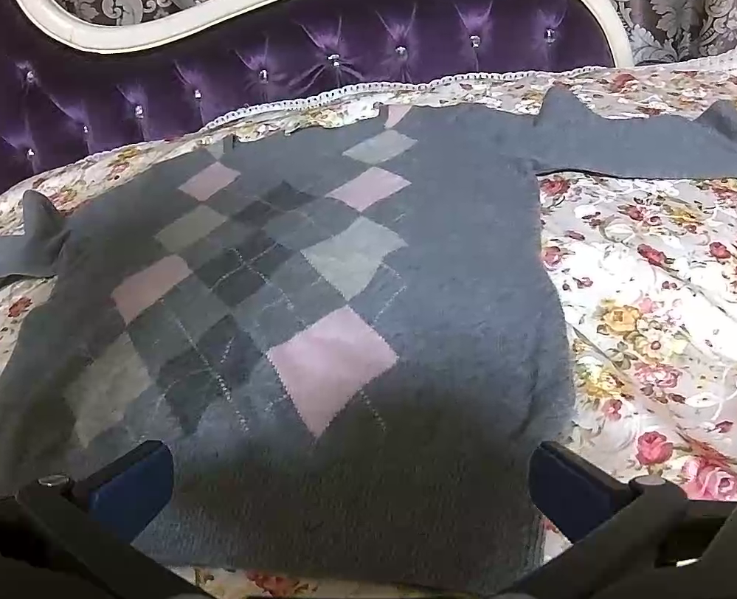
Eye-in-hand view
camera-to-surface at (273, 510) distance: 19.7 cm
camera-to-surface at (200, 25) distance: 64.0 cm
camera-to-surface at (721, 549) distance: 6.0 cm
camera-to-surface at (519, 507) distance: 18.2 cm
